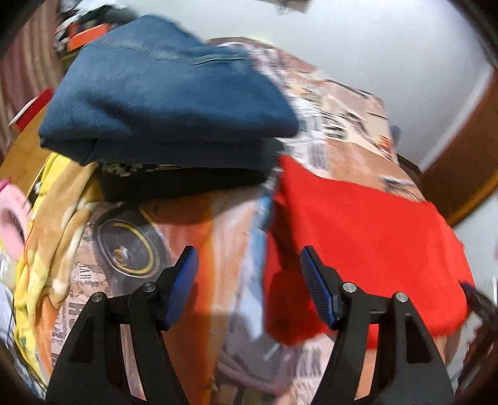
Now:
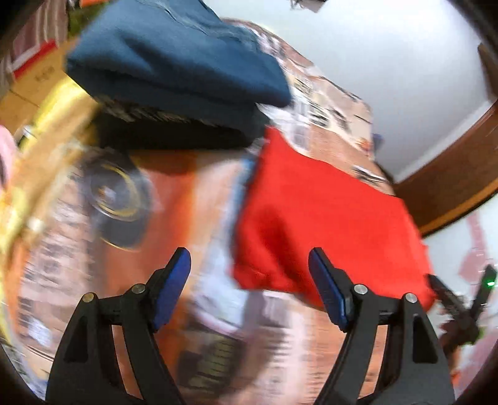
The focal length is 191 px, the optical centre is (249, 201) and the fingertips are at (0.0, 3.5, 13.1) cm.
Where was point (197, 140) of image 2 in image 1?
[209, 182]
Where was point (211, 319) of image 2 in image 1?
[240, 376]
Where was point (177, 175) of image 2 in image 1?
[192, 226]
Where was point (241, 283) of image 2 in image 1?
[271, 338]
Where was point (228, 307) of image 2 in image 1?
[257, 362]
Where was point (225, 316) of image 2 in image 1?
[254, 371]
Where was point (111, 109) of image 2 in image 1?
[106, 166]
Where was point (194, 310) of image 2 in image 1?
[225, 368]
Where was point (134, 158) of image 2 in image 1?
[144, 211]
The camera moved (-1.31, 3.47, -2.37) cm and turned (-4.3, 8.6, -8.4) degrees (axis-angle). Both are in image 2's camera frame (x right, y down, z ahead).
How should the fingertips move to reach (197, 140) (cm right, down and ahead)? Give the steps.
Match in image 1: (209, 182)
Lens distortion: too large to triangulate
Depth by eye ≈ 25.6 cm
Right of the camera ≈ -7.4 cm
Down from the camera ≈ -8.7 cm
Offset = (right, down, depth) - fingertips = (-7.4, -8.7, 25.6) - (0.0, 3.5, 13.1) = (-7.4, -12.2, 12.5) cm
If I closed now, would that point be between the fingertips? no
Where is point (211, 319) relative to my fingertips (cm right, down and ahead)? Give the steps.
Match in image 1: (240, 376)
Lens distortion: too large to triangulate
Depth by eye ≈ 14.4 cm
Right of the camera ≈ -3.4 cm
Down from the camera ≈ 10.5 cm
Offset = (right, down, depth) - fingertips = (-3.4, 10.5, 14.4) - (0.0, 3.5, 13.1) = (-3.4, 7.0, 1.3) cm
If I closed now, would that point be between the fingertips? no
